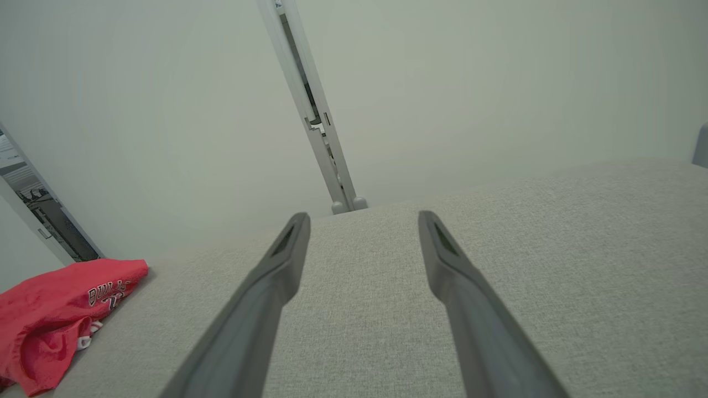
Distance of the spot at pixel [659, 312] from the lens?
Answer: about 0.19 meters
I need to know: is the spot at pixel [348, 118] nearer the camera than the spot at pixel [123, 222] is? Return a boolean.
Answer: true
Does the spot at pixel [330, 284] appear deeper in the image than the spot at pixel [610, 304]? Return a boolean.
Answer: true
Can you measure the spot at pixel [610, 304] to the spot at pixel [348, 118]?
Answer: about 0.63 meters
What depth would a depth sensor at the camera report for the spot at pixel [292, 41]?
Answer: about 0.65 meters
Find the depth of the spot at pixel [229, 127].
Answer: about 0.76 meters
